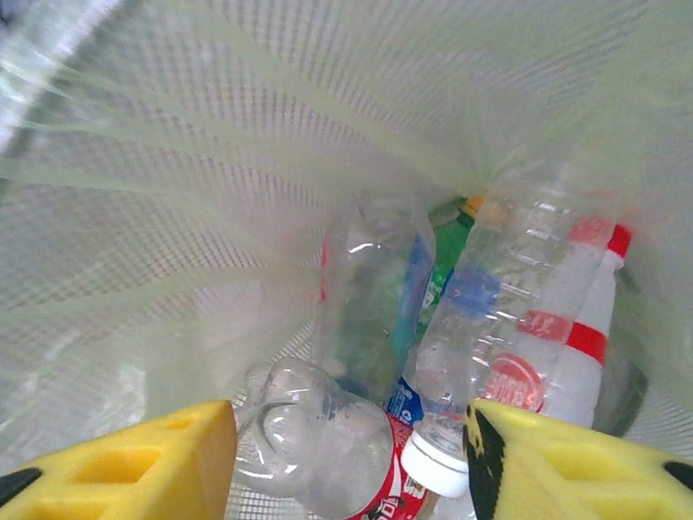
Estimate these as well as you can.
Prompt: Which way should the gripper move sideways to bump into the white cap at x=436, y=470, left or right, from the camera's view?
Response: Right

Prompt: Going by the picture, should the bin at x=186, y=140 be shifted right or left to make it less off-centre?
Response: Right

Prompt: Suppose you trimmed away the left half of the picture. Would most of the bin at x=186, y=140 remain?
Response: No

